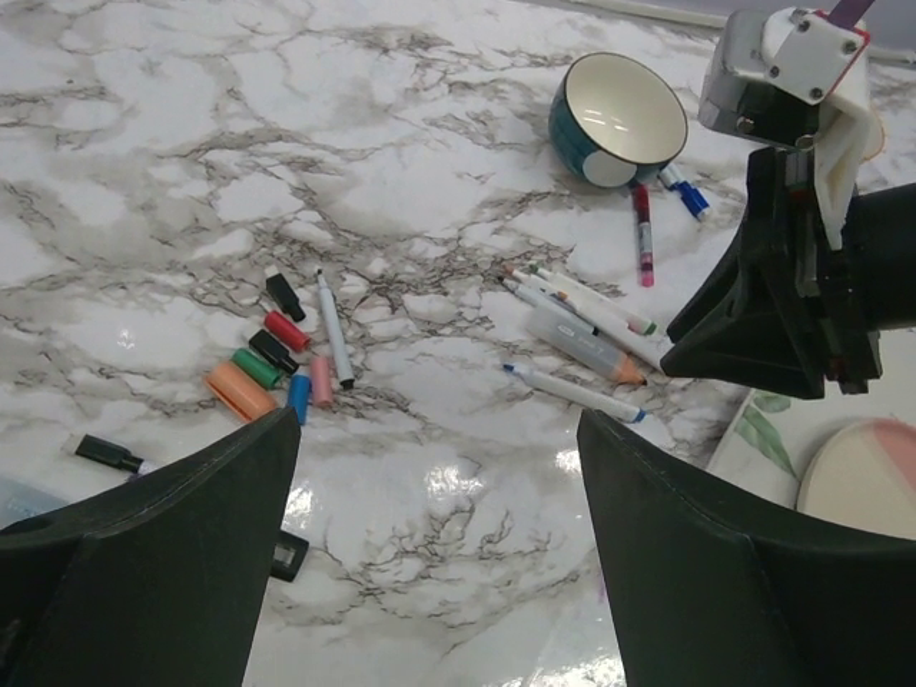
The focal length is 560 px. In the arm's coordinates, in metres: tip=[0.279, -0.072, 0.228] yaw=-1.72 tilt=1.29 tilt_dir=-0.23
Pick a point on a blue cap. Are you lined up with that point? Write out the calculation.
Blue cap: at (301, 385)
Where the gripper would land, going straight down: (355, 515)
Gap right in the picture ≈ -0.040 m
Gap up in the picture ≈ 0.076 m
Picture right, in the arm's axes = (cos(yaw), sin(yaw)) = (cos(-1.72), sin(-1.72)) = (-0.149, -0.989)
Picture up, in the arm's axes = (-sin(yaw), cos(yaw)) = (0.989, -0.149)
Move = gap right × picture right + gap up × picture up = -0.040 × (-0.149, -0.989) + 0.076 × (0.989, -0.149) = (0.081, 0.028) m
Target = tip + move = (0.279, -0.072) + (0.081, 0.028) = (0.360, -0.044) m
Length of the move = √(0.081² + 0.028²) = 0.086 m
Lined up (within 0.02 m)? 0.086 ≥ 0.02, so no
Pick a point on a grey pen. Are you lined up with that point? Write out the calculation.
Grey pen: at (329, 308)
Where the gripper would land, going straight down: (355, 515)
Gap right in the picture ≈ -0.027 m
Gap up in the picture ≈ 0.133 m
Picture right, in the arm's axes = (cos(yaw), sin(yaw)) = (cos(-1.72), sin(-1.72)) = (-0.149, -0.989)
Picture up, in the arm's axes = (-sin(yaw), cos(yaw)) = (0.989, -0.149)
Move = gap right × picture right + gap up × picture up = -0.027 × (-0.149, -0.989) + 0.133 × (0.989, -0.149) = (0.136, 0.007) m
Target = tip + move = (0.279, -0.072) + (0.136, 0.007) = (0.415, -0.065) m
Length of the move = √(0.136² + 0.007²) = 0.136 m
Lined up (within 0.02 m)? 0.136 ≥ 0.02, so no
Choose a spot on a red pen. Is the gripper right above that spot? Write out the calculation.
Red pen: at (640, 193)
Where the gripper would land, going straight down: (355, 515)
Gap right in the picture ≈ 0.230 m
Gap up in the picture ≈ 0.281 m
Picture right, in the arm's axes = (cos(yaw), sin(yaw)) = (cos(-1.72), sin(-1.72)) = (-0.149, -0.989)
Picture up, in the arm's axes = (-sin(yaw), cos(yaw)) = (0.989, -0.149)
Move = gap right × picture right + gap up × picture up = 0.230 × (-0.149, -0.989) + 0.281 × (0.989, -0.149) = (0.244, -0.269) m
Target = tip + move = (0.279, -0.072) + (0.244, -0.269) = (0.523, -0.341) m
Length of the move = √(0.244² + (-0.269)²) = 0.363 m
Lined up (within 0.02 m)? 0.363 ≥ 0.02, so no
